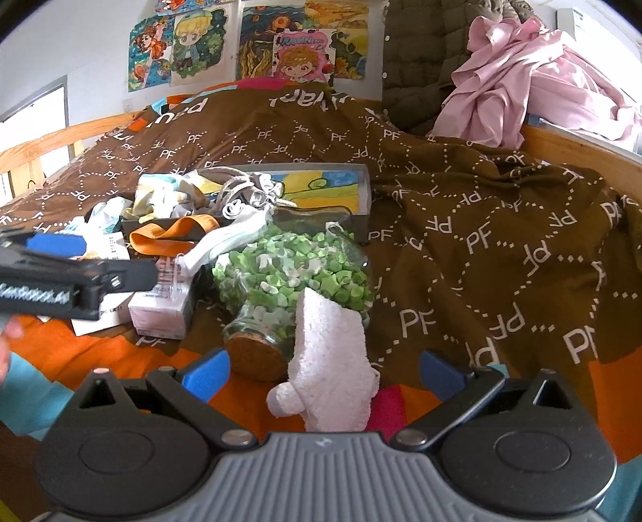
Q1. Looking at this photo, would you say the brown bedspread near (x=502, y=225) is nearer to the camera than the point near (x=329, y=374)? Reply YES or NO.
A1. NO

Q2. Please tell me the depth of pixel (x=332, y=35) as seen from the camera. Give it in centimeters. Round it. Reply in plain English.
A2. Looks like 90 centimeters.

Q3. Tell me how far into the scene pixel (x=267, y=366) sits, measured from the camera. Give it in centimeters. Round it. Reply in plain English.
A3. About 19 centimeters from the camera.

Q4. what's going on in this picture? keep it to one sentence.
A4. a gripper is in front of a bed with a patterned brown cover, where a jar of green and white bits, a small white fuzzy item and a box of odds and ends are sitting.

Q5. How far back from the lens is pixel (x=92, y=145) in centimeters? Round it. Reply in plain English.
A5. Around 61 centimeters.

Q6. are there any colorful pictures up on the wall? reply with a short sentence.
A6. yes, there are several colorful pictures on the wall at the back.

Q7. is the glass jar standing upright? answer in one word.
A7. no

